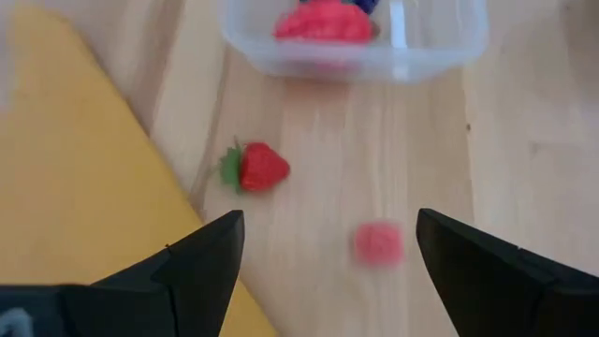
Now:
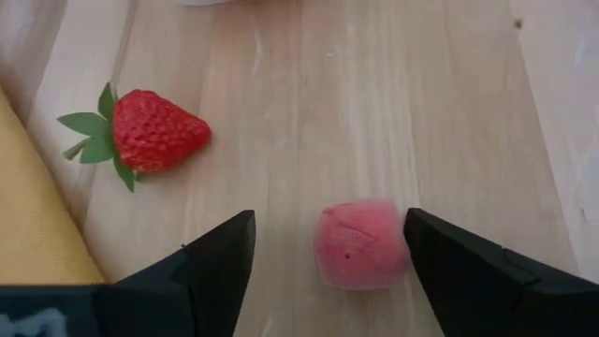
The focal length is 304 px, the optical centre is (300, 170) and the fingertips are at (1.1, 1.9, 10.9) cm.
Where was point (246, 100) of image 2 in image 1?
[309, 150]
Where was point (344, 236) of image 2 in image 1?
[377, 241]
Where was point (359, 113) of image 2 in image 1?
[378, 166]
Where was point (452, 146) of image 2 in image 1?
[427, 193]
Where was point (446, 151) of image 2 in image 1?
[424, 195]
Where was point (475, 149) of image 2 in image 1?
[439, 197]
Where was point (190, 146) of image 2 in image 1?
[279, 178]
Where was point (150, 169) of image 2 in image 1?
[256, 190]
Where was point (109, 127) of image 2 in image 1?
[238, 162]
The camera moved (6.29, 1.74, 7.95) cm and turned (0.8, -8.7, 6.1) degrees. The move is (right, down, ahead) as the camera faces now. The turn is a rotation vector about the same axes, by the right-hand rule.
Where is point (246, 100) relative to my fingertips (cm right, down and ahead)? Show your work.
Match in image 1: (309, 150)
Lens distortion: small
With the camera's turn undone = (309, 150) rotated by (-0.8, 8.7, -6.1) degrees = (354, 151)
Disparity in x = 354 − 246 = 108 px
Pixels from centre = 354 − 300 = 54 px
Depth = (focal length × move right − pixels from centre × move ahead) ÷ disparity = (304 × 6.29 − 54 × 7.95) ÷ 108 = (1912.16 − 429.3) ÷ 108 = 1482.86 ÷ 108 = 13.7 cm
Right of the camera = (x − centre x) × depth ÷ focal length = (246 − 300) × 13.7 ÷ 304 = -2.4 cm
Down from the camera = (y − centre y) × depth ÷ focal length = (100 − 170) × 13.7 ÷ 304 = -3.2 cm
From the fingertips = (right, down, depth) − fingertips = (-2.4, -3.2, 13.7) − (1.1, 1.9, 10.9) = (-3.5, -5.1, 2.8) cm
Between the fingers? no
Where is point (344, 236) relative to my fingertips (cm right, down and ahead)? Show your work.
Match in image 1: (377, 241)
Lens distortion: small
With the camera's turn undone = (377, 241) rotated by (-0.8, 8.7, -6.1) degrees = (437, 238)
Disparity in x = 437 − 344 = 93 px
Pixels from centre = 437 − 300 = 137 px
Depth = (focal length × move right − pixels from centre × move ahead) ÷ disparity = (304 × 6.29 − 137 × 7.95) ÷ 93 = (1912.16 − 1089.15) ÷ 93 = 823.01 ÷ 93 = 8.8 cm
Right of the camera = (x − centre x) × depth ÷ focal length = (344 − 300) × 8.8 ÷ 304 = 1.3 cm
Down from the camera = (y − centre y) × depth ÷ focal length = (236 − 170) × 8.8 ÷ 304 = 1.9 cm
From the fingertips = (right, down, depth) − fingertips = (1.3, 1.9, 8.8) − (1.1, 1.9, 10.9) = (0.2, 0.0, -2.1) cm
Between the fingers? yes
